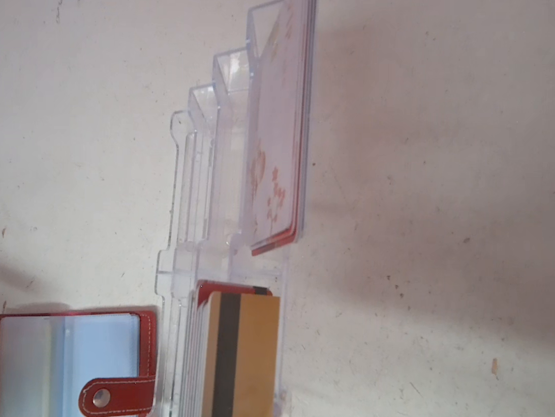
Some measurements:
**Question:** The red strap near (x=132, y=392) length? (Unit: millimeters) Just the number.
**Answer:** 45

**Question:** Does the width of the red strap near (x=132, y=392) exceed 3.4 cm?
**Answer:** No

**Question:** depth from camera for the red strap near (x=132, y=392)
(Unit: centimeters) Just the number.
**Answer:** 21.3

